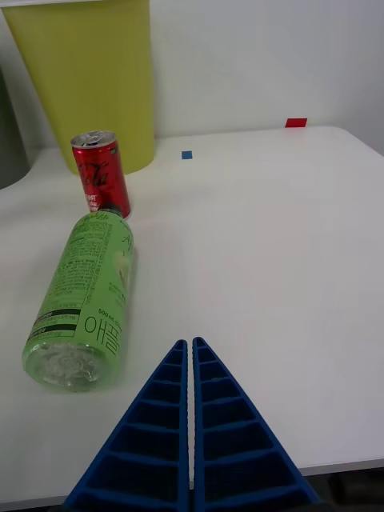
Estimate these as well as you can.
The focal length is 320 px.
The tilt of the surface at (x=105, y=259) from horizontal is 34 deg.
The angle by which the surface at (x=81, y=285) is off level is 11 deg.
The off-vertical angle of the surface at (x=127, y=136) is 3 deg.
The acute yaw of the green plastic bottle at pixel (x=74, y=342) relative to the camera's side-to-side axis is 89 deg.
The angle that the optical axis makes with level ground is 40 deg.
